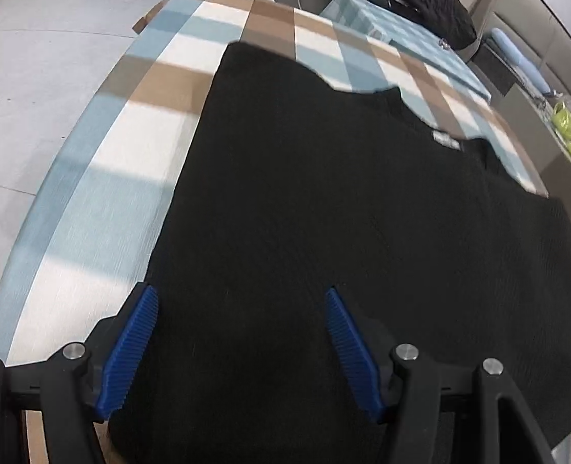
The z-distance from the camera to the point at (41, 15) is 82 cm.
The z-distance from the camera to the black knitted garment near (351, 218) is 19 cm.
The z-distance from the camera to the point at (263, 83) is 22 cm.
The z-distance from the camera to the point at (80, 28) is 85 cm.
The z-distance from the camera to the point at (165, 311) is 12 cm.
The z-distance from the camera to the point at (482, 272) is 22 cm.
